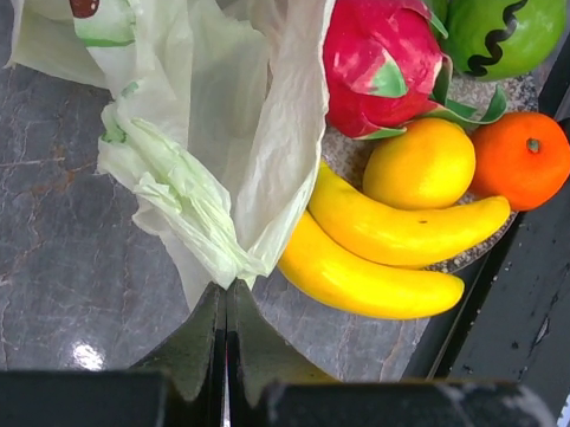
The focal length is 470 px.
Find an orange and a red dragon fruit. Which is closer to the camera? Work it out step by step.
Orange: at (524, 154), depth ~ 32.6 cm
Red dragon fruit: at (382, 53), depth ~ 26.4 cm
Compare the depths: 26.4 < 32.6
Closer: red dragon fruit
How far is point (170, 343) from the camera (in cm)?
9.4
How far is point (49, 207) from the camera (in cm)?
31.4
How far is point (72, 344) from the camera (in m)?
0.313
